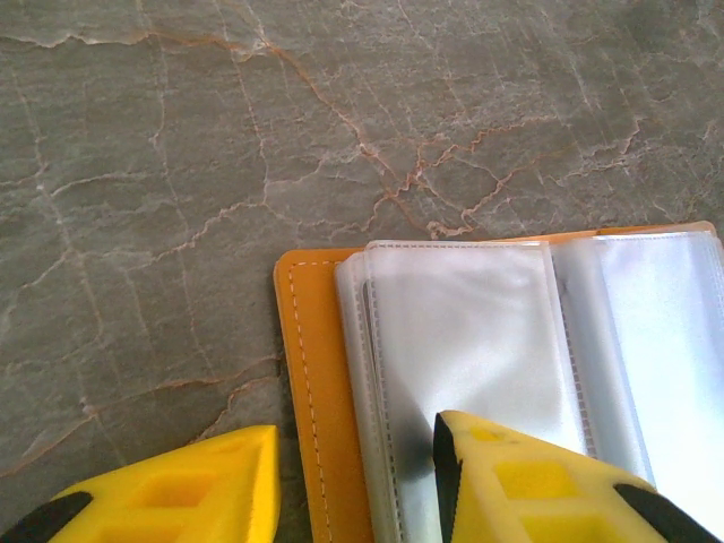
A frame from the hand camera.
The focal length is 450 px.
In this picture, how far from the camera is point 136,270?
9 centimetres.
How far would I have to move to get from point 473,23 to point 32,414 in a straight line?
16 centimetres.
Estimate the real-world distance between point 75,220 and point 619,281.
14 centimetres.
